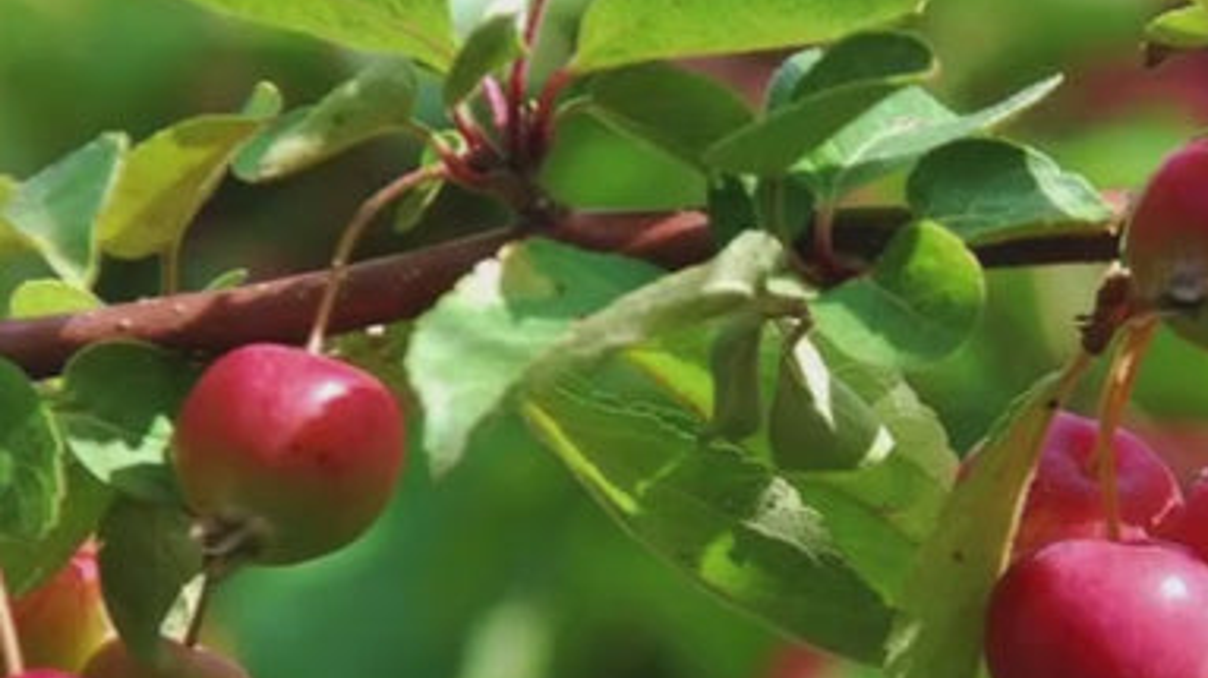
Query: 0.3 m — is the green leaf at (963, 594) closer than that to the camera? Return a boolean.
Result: False
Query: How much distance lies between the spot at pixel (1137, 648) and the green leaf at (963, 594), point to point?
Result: About 0.024 m.
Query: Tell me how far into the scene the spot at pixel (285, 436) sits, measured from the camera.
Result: About 0.579 m.
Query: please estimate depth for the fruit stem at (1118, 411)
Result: About 0.617 m.
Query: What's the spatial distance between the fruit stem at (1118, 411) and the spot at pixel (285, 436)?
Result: About 0.091 m.
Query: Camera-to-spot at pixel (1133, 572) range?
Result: About 0.602 m.
